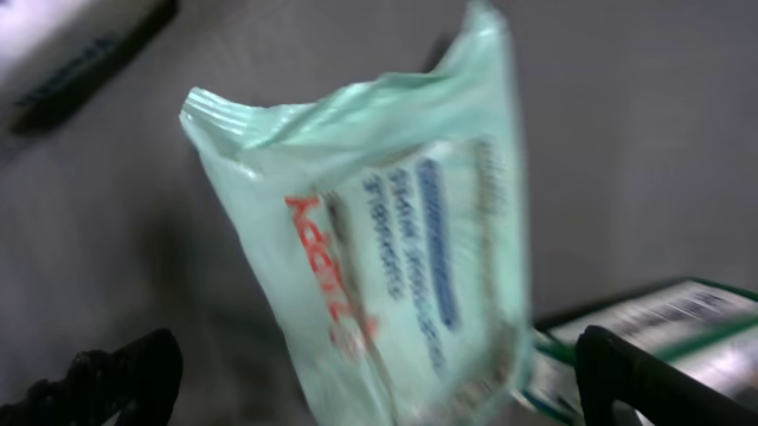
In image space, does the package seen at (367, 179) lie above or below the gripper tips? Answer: In the 2D image, the package seen at (367, 179) is above the gripper tips.
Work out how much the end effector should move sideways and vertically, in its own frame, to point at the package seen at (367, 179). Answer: You'd move 0.2 centimetres to the left and 4.3 centimetres up.
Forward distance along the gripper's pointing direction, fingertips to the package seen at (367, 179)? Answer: 0.7 centimetres along the approach axis.
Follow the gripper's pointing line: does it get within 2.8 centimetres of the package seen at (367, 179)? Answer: No
